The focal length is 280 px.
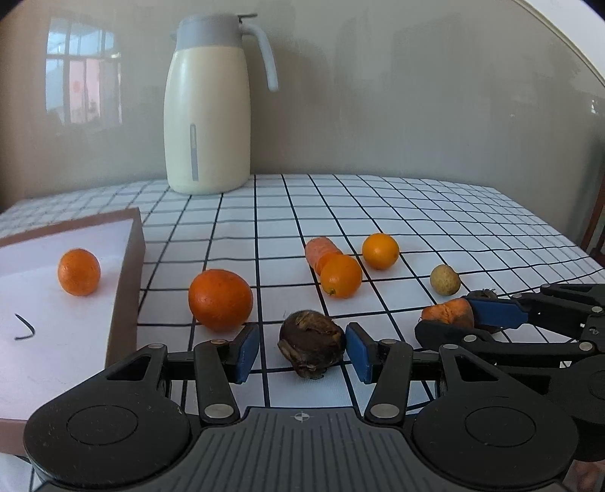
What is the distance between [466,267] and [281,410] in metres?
0.276

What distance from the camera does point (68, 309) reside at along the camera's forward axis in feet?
0.563

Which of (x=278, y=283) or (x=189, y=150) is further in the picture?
(x=189, y=150)

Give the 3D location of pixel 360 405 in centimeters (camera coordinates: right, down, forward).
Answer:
(3.2, 8.0, 14.1)

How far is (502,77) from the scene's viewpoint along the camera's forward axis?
436 millimetres

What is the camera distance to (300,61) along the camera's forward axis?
1.319 feet

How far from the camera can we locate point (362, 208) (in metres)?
0.376

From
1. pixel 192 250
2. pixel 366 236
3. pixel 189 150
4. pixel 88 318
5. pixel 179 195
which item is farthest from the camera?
pixel 179 195

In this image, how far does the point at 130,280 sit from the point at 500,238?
44.4 centimetres

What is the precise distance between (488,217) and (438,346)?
364mm

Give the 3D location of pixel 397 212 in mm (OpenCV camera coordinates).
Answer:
(132, -68, 376)

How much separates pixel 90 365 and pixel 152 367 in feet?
0.377

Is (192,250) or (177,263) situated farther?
(192,250)

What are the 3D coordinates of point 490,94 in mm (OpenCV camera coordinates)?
(435, -386, 461)

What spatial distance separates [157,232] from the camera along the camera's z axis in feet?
0.962

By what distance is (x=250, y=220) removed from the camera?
0.327m

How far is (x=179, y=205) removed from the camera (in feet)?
1.173

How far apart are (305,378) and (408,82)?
0.544 metres

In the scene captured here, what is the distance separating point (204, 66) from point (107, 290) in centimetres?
30.0

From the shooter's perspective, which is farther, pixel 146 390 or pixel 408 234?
pixel 408 234

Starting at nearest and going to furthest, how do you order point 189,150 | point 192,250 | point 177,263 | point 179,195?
1. point 177,263
2. point 192,250
3. point 189,150
4. point 179,195

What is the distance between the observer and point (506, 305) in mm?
146

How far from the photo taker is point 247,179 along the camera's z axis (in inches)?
17.12
